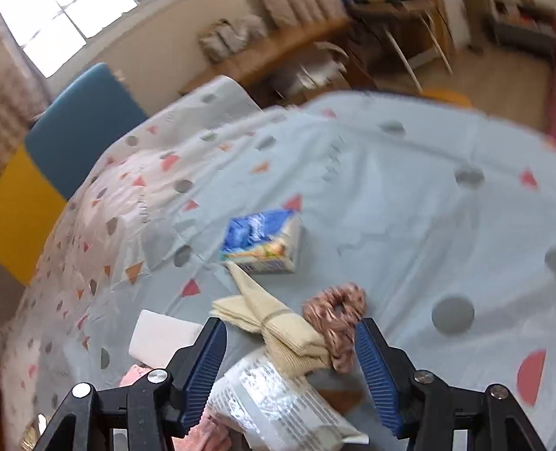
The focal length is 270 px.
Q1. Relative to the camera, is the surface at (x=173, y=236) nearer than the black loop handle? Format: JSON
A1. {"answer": null}

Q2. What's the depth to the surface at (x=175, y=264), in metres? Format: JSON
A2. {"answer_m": 0.326}

